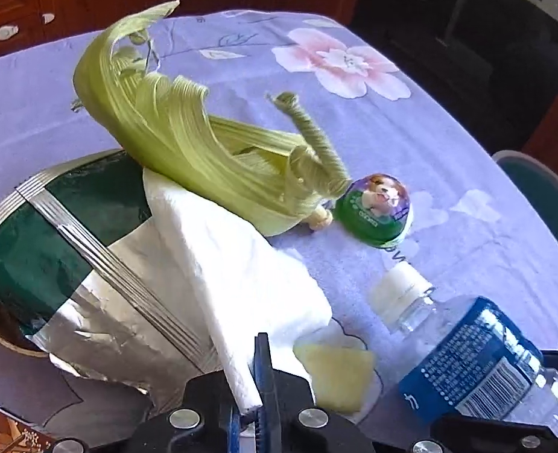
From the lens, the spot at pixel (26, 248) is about 0.127 m away.
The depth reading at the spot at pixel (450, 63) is 0.741 m.
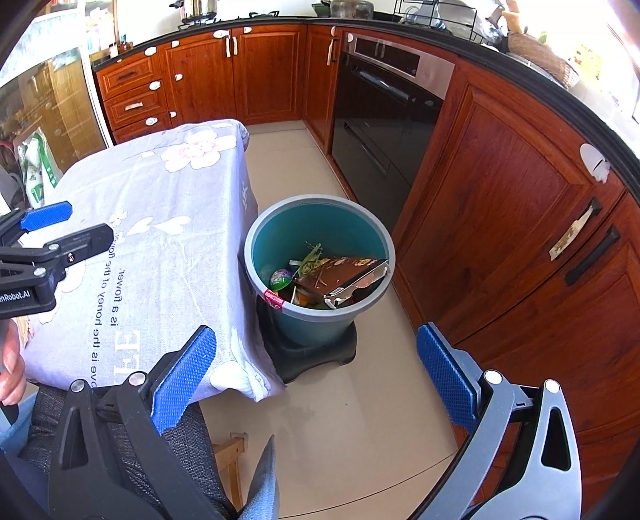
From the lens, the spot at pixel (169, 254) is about 0.281 m away.
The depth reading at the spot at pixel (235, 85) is 1.081 m.
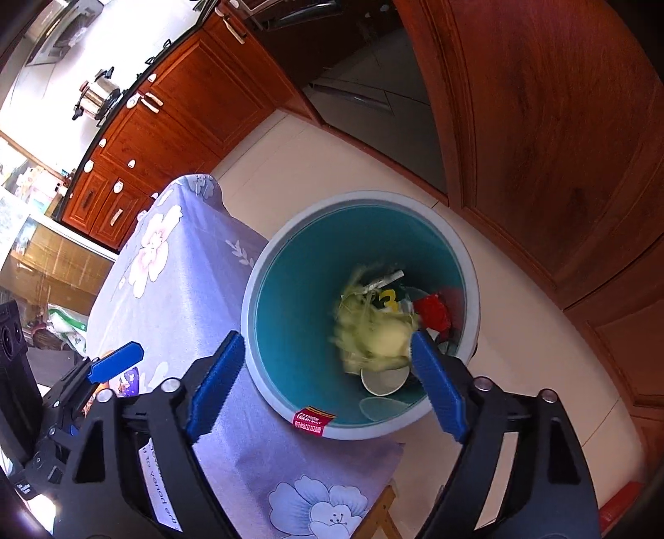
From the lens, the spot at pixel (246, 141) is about 1.214 m away.
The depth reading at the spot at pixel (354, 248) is 0.323 m.
